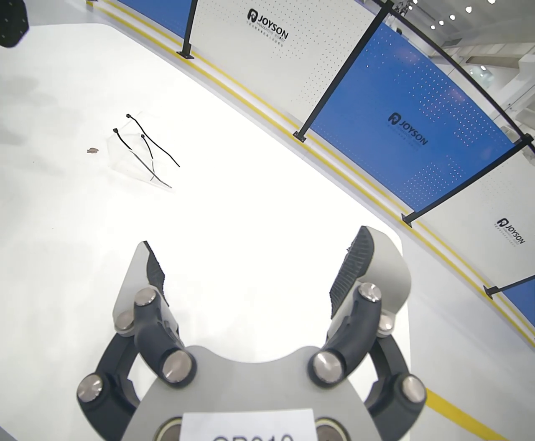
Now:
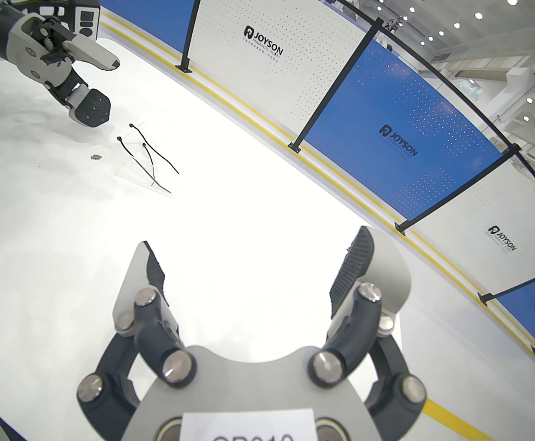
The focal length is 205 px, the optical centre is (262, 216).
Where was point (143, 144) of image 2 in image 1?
[142, 136]
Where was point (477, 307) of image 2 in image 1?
[483, 300]
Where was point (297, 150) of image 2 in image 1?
[303, 139]
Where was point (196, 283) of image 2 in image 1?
[198, 283]
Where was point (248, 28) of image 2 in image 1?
[252, 11]
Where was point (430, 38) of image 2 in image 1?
[441, 22]
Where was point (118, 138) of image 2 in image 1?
[115, 129]
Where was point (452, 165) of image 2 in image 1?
[462, 155]
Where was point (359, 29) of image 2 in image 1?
[368, 12]
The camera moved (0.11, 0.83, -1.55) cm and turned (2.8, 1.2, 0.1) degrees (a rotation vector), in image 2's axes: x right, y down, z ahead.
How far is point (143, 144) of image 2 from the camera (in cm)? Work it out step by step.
Match in image 1: (142, 136)
Lens distortion: small
With the camera's turn undone = (142, 136) rotated by (-2.8, -1.2, -0.1) degrees = (138, 147)
Parallax in x = 138 − 143 = -5 px, too small to triangulate
Estimated depth ≈ 34.4 cm
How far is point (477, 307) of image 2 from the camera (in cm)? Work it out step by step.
Match in image 1: (483, 300)
Lens distortion: too large to triangulate
Estimated depth ≈ 203.5 cm
